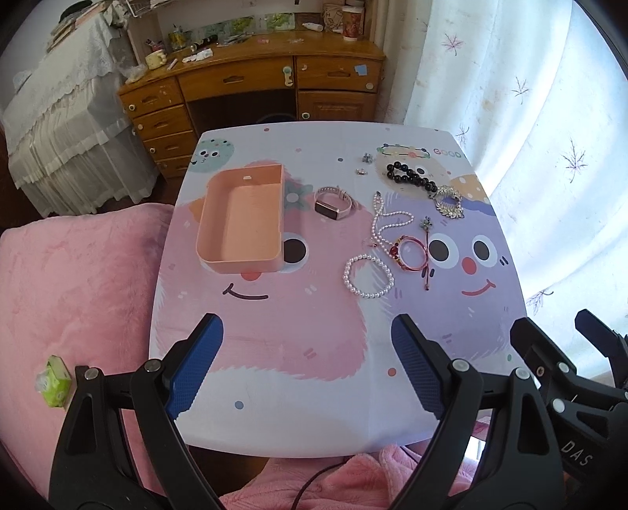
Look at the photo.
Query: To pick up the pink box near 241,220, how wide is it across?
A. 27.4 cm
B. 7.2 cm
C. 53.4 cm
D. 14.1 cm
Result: D. 14.1 cm
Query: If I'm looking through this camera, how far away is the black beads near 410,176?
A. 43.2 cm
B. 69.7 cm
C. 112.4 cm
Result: A. 43.2 cm
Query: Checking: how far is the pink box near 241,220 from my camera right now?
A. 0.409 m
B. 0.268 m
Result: A. 0.409 m
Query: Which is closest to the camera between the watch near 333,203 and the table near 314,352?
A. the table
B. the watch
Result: A. the table
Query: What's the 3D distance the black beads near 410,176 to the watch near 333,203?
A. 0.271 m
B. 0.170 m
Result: B. 0.170 m
